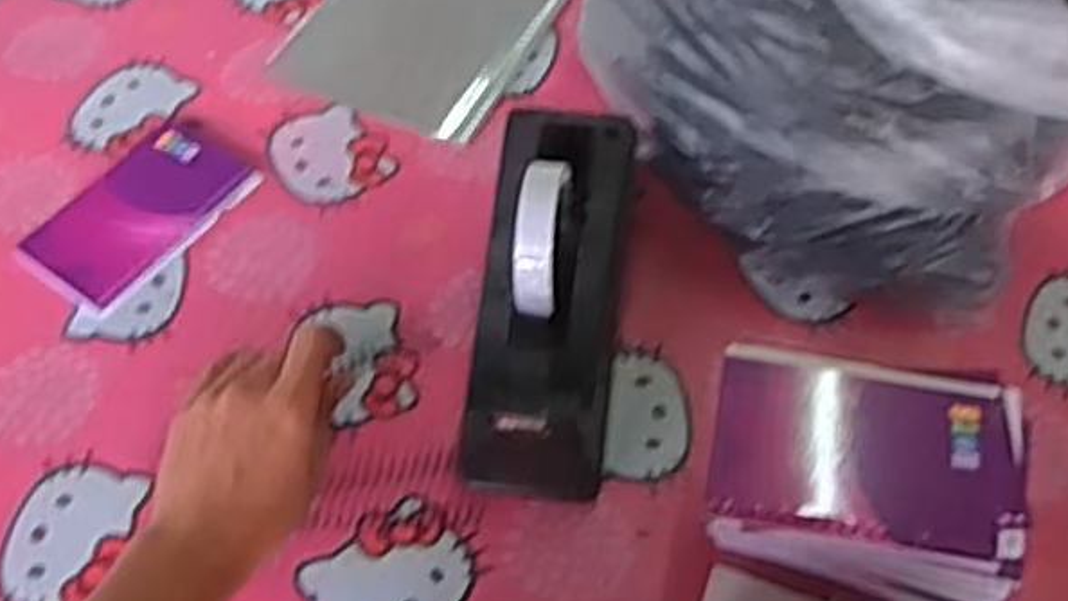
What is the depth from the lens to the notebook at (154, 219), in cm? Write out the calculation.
Edges: (50, 287), (226, 142)
Actual span parallel to the image plane ~ 14.5 cm
Span in the image = sqrt((226 - 50)**2 + (287 - 142)**2) = 228 px
Focal length ~ 1150 px
Distance from the camera = focal length * actual span / span in the image = 1150 * 14.5 / 228 = 73.1 cm
